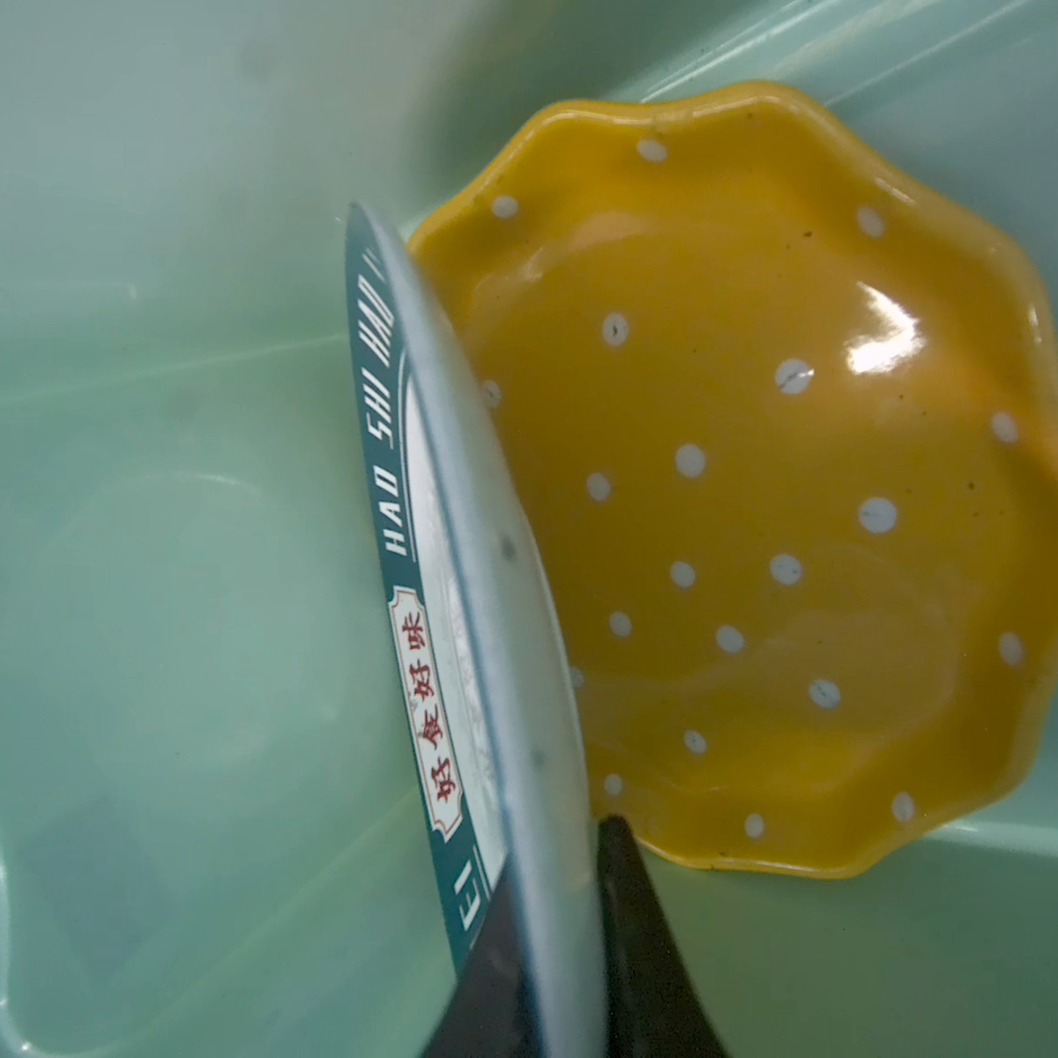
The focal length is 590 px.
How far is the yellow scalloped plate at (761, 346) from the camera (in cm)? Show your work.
Actual size ≈ 16.5 cm
Edges: (672, 102), (914, 837)
Size in the image = √((914 - 672)² + (837 - 102)²) = 774 px
Depth = focal length × actual size / size in the image = 590 × 16.5 / 774 = 12.6 cm
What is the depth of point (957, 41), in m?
0.115
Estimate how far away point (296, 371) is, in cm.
19.2
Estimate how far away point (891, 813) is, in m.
0.146
